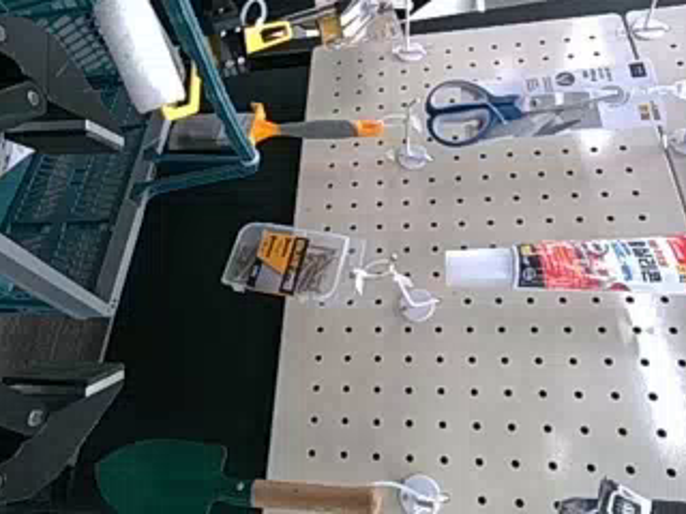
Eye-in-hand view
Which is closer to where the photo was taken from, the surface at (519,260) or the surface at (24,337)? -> surface at (519,260)
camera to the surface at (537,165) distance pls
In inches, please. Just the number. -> 20.4
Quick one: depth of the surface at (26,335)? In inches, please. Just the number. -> 19.6
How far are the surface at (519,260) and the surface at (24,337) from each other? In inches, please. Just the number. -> 20.3
